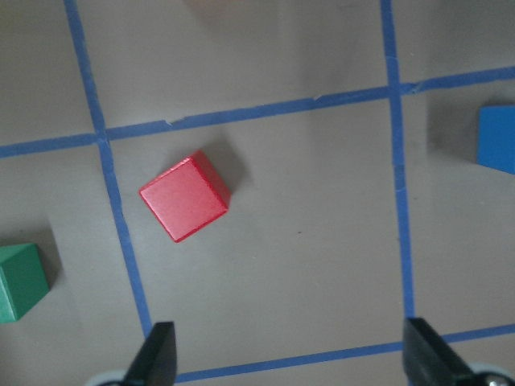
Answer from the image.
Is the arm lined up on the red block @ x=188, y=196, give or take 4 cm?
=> no
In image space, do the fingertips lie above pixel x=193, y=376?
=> yes
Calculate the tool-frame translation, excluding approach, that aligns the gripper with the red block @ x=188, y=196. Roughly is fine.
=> 6 cm left; 5 cm up
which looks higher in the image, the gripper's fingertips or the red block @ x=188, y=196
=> the red block @ x=188, y=196
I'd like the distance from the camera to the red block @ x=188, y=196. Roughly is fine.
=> 27 cm
